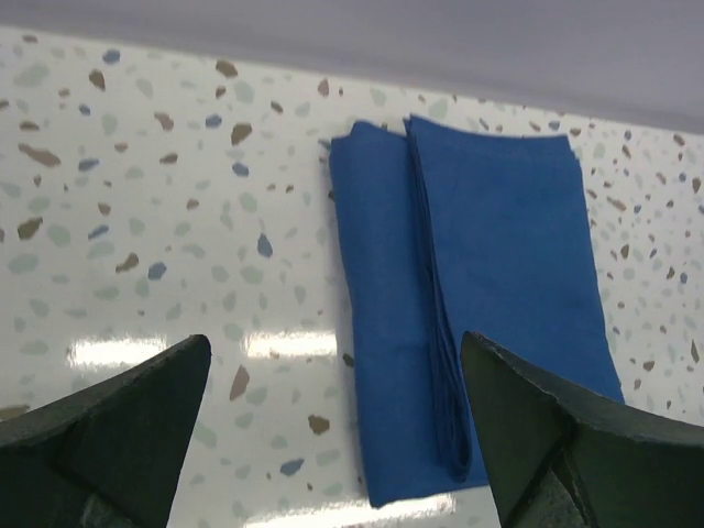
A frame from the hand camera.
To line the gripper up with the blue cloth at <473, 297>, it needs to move 10.5 centimetres right.
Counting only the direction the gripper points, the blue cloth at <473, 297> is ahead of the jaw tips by 13.9 centimetres.
